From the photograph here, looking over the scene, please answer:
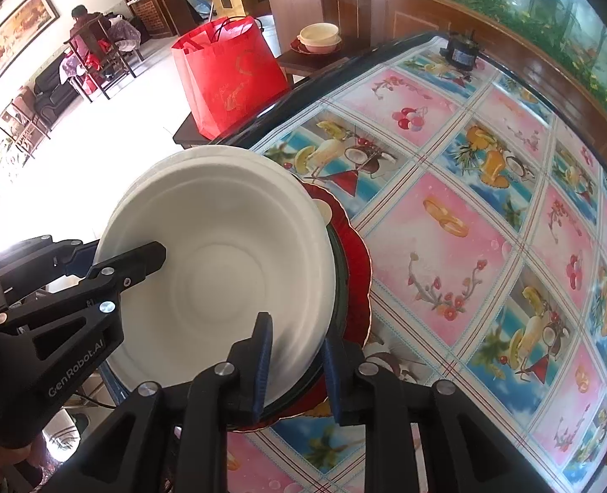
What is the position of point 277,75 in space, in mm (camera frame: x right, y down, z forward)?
(-61, -434, 550)

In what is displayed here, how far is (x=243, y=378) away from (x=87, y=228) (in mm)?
1725

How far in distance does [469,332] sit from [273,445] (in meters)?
0.19

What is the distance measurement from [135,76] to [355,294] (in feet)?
10.18

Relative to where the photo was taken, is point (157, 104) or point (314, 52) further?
point (157, 104)

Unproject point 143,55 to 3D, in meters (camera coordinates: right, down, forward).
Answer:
(-1.993, -2.458, 2.123)

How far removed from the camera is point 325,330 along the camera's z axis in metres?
0.11

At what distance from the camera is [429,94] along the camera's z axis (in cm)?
28.3

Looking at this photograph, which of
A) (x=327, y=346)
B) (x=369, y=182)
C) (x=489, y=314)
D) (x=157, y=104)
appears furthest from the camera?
(x=157, y=104)

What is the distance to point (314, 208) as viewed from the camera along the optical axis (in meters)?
0.12

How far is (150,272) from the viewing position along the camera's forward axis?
0.426 feet

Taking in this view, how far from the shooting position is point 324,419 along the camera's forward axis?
168 mm

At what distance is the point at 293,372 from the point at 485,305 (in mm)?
187

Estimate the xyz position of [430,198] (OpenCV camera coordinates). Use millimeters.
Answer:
(124, -47, 226)

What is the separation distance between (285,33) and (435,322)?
5.485ft

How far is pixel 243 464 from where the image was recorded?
15.3 centimetres

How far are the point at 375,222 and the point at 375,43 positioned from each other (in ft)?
4.43

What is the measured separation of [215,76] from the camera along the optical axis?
0.43 meters

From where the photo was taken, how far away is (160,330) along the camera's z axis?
0.452 feet

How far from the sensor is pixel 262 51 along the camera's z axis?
0.45 metres

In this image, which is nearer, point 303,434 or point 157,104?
point 303,434

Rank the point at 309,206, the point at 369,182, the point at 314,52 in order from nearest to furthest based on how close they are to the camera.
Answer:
the point at 309,206 < the point at 369,182 < the point at 314,52

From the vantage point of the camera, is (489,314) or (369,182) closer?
(489,314)
